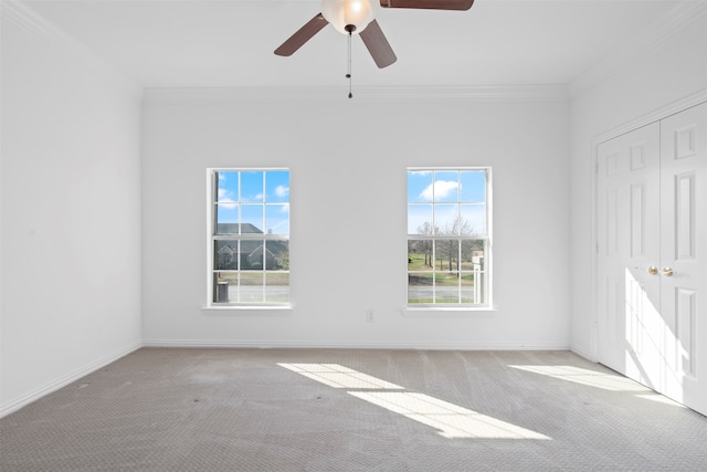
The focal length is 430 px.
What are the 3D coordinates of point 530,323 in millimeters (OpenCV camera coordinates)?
(1894, 932, 4562)

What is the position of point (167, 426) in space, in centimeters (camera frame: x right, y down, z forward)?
(-118, 121, 271)

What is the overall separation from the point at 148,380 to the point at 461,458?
261 centimetres

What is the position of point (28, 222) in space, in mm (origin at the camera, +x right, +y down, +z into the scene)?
(-2348, -96, 3082)

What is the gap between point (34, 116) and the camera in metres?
3.15

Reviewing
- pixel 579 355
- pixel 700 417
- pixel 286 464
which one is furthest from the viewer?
pixel 579 355

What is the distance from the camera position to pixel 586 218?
427 cm

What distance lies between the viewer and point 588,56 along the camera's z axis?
3807 mm

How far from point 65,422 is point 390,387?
7.41ft

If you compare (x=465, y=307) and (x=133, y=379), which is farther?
(x=465, y=307)

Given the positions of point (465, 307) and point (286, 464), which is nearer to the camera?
point (286, 464)

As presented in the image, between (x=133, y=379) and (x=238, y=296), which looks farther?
(x=238, y=296)

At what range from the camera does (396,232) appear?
4.61m

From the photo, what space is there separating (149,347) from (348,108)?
3378 mm

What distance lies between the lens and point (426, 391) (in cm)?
332

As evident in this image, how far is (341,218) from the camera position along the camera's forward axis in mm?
4629

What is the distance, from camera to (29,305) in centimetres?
309

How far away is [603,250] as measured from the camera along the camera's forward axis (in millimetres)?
3990

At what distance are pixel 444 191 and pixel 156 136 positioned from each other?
3.25m

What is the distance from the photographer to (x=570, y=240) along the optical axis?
4547 millimetres

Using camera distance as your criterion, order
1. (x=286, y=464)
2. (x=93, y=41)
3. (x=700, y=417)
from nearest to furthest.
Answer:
(x=286, y=464) → (x=700, y=417) → (x=93, y=41)

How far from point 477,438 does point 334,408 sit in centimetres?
99

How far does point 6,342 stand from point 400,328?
335 cm
